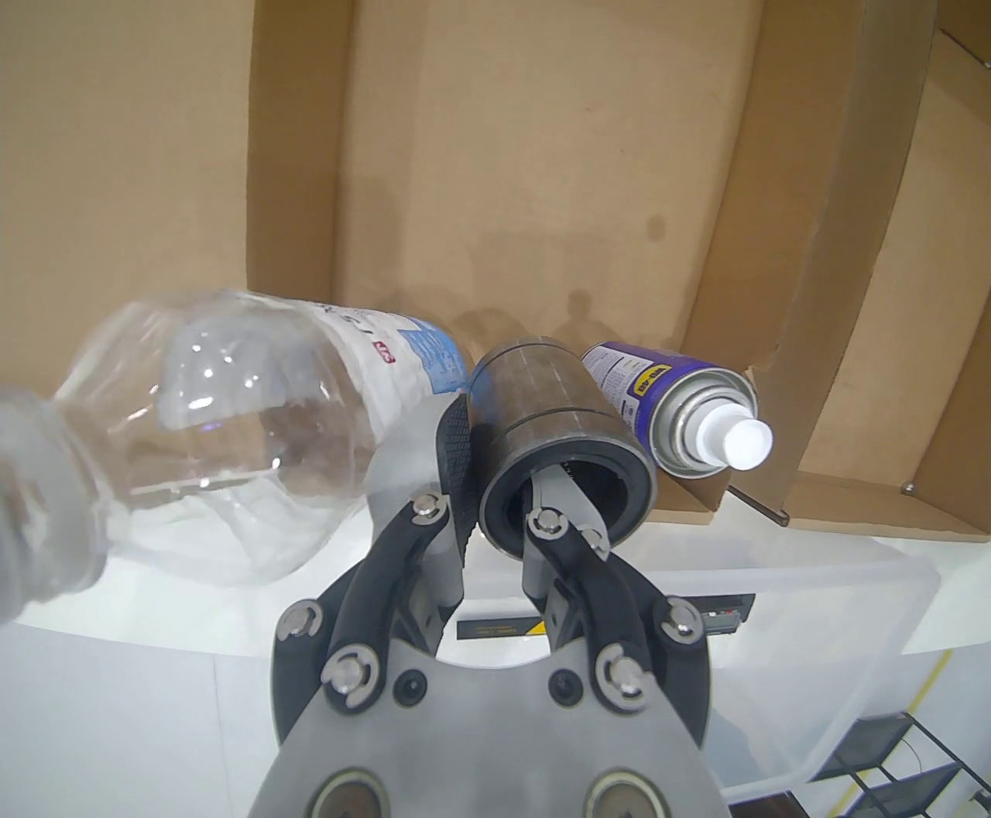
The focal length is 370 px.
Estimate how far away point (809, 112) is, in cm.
14.8
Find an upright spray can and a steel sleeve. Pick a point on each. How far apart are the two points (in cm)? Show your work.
Upright spray can: pixel (665, 410), depth ≈ 13.3 cm
Steel sleeve: pixel (554, 433), depth ≈ 10.5 cm
Difference in the image plane ≈ 4.6 cm
Depth difference = 13.3 - 10.5 = 2.8 cm
Distance = √(difference in the image plane² + depth difference²) = √(4.6² + 2.8²) = 5.4 cm
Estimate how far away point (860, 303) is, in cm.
15.9
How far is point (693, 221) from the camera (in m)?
0.199
